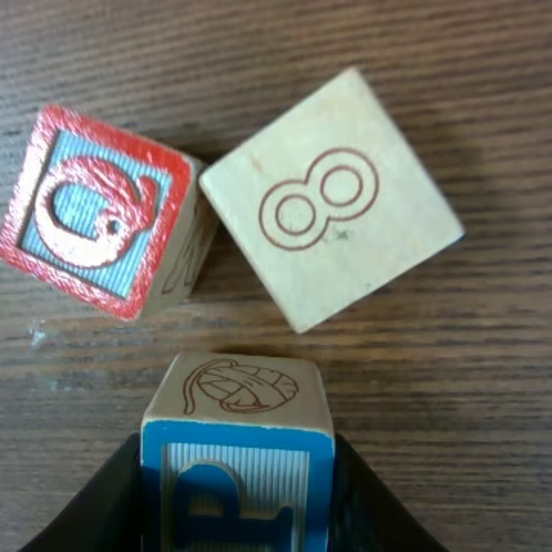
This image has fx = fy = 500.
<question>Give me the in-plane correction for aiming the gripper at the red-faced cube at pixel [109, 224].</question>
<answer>2.1 cm left, 4.4 cm up</answer>
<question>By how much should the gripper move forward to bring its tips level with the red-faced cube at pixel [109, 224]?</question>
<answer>About 0.7 cm</answer>
